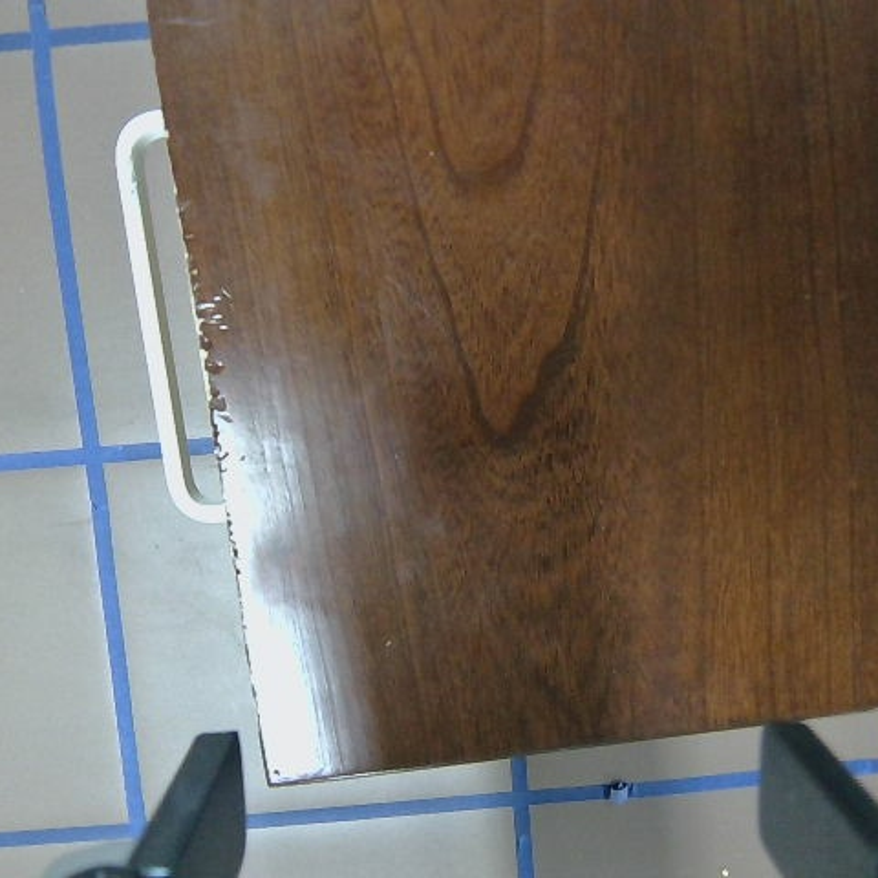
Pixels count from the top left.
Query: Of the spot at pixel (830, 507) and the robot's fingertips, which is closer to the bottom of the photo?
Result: The robot's fingertips are nearer the bottom of the photo than the spot at pixel (830, 507).
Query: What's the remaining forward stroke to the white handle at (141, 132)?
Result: The white handle at (141, 132) is 200 millimetres ahead.
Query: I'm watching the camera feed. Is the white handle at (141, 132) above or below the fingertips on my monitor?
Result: The white handle at (141, 132) appears above the fingertips in the photo.
